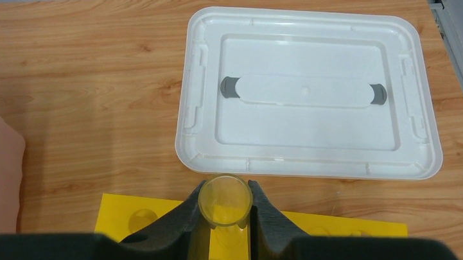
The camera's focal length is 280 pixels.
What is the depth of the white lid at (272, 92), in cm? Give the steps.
True size: about 29.7 cm
Edge pixels: (182, 88), (430, 99)
Size in pixels = sqrt((430 - 182)^2 + (99 - 88)^2) = 248 px
Depth = focal length * true size / size in pixels = 280 * 29.7 / 248 = 33.5 cm
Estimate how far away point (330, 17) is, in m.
0.363
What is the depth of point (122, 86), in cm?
33.4
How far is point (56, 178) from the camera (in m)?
0.297
